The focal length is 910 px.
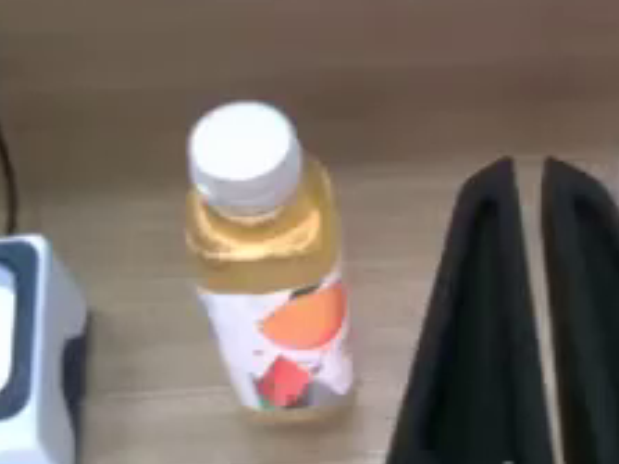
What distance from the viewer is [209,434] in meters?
0.479

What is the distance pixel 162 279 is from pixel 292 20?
0.230m

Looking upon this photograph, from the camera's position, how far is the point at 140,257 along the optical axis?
0.550 m

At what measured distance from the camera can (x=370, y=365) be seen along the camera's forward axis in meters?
0.496

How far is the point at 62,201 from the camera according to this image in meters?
0.581

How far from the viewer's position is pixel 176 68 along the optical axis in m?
0.644

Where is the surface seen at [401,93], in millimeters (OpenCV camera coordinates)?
(64, -95, 619)

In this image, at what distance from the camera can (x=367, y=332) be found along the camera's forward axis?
0.508 meters

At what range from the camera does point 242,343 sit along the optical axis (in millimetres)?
409

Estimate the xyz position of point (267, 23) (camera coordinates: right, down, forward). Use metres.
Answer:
(-0.027, -0.150, 0.663)

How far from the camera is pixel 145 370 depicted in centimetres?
50.4

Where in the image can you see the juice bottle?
(262,268)
